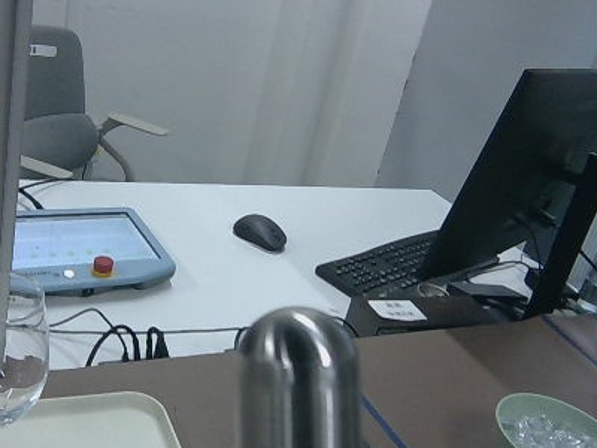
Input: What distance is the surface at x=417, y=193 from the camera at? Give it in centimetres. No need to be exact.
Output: It's roughly 181 centimetres from the lens.
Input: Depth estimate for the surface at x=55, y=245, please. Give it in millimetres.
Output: Depth: 1059 millimetres.
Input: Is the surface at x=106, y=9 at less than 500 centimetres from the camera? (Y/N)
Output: Y
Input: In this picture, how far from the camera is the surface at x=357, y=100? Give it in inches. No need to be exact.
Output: 102 inches from the camera.
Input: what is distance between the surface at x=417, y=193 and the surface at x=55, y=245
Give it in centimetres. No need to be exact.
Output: Straight line: 102 centimetres.
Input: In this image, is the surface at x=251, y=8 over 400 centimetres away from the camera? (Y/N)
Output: N
